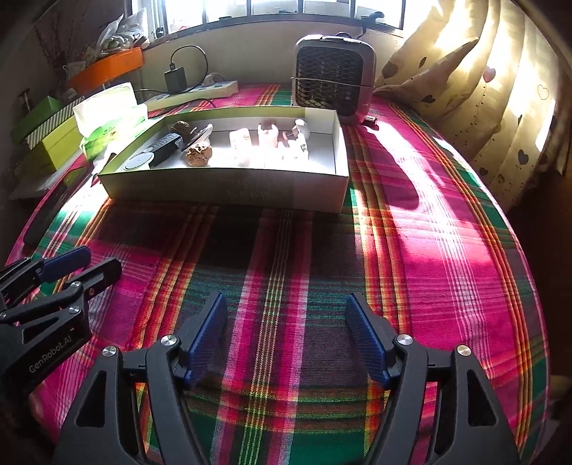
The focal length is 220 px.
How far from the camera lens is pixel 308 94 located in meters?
0.262

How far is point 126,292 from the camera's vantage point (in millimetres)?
125

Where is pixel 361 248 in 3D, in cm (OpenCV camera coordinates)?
(5.4, 0.6, 14.8)

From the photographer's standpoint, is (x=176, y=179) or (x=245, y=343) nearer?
(x=245, y=343)

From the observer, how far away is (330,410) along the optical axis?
3.35 inches

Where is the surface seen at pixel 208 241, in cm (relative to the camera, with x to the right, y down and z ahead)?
(-5.5, 0.1, 15.3)

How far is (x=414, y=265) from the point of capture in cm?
13.8

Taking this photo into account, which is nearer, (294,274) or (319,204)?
(294,274)

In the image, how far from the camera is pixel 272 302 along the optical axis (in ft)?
0.411

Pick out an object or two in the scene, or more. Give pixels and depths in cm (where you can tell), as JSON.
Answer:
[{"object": "green tissue pack", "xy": [111, 114]}, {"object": "round grey disc", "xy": [138, 162], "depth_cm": 16.8}, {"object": "shallow cardboard box", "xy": [229, 190], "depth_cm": 16.1}, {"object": "grey remote", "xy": [165, 146], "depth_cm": 21.3}, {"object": "small fan heater", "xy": [334, 77], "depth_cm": 22.8}, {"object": "walnut", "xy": [198, 155], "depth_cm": 19.3}]

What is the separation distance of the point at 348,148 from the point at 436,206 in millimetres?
121

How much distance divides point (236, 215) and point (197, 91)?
419 millimetres

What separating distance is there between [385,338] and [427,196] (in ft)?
0.572

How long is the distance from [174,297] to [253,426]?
0.091 meters

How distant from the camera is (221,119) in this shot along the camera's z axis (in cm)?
25.1

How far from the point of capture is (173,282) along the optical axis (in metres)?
0.132

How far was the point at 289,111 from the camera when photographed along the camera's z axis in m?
0.235
